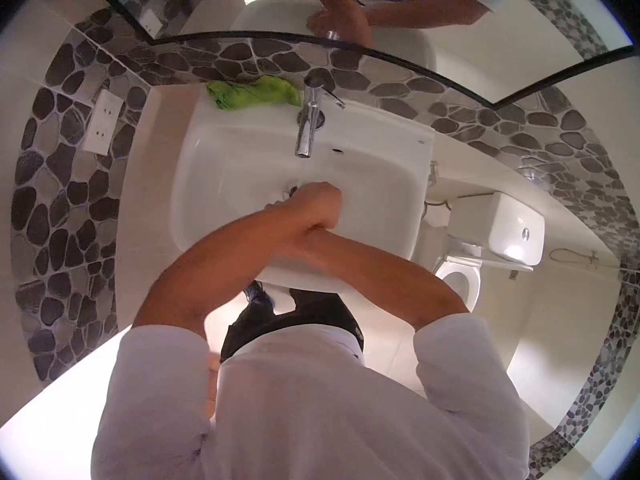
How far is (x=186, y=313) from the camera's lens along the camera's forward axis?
236 millimetres

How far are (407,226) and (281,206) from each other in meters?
0.254

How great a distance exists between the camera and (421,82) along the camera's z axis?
286 millimetres

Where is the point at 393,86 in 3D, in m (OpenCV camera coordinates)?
(0.119, -0.245, 0.324)

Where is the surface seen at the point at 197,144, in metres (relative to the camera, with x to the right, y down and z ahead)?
(-0.236, -0.188, 0.410)

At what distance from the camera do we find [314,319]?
676 millimetres

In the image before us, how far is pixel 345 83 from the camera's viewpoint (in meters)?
0.354

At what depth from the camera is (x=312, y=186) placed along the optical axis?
15.63 inches

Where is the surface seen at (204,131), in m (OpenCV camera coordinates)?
(-0.224, -0.215, 0.409)

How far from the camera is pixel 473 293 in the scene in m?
1.044

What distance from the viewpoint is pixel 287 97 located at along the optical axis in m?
0.398

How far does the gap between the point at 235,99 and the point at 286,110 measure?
102 mm

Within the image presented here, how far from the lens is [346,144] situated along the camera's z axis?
1.488 feet

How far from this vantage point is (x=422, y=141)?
0.430 m
